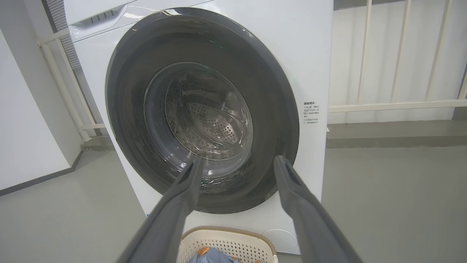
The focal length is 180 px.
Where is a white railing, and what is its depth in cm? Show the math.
Location: (54, 38)
Edge pixels: (52, 35), (88, 130)
Apparent span = √((88 − 52)² + (130 − 35)²) = 102 px
True span ≈ 71.4 cm
Distance from the camera = focal length × true span ÷ apparent span = 180 × 71.4 ÷ 102 = 126.0 cm
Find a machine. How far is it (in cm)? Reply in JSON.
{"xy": [206, 70], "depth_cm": 37.3}
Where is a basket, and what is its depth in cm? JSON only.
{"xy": [243, 245], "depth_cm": 51.0}
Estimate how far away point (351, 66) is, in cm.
101.6
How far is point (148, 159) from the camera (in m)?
0.488
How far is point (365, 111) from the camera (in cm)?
114.3
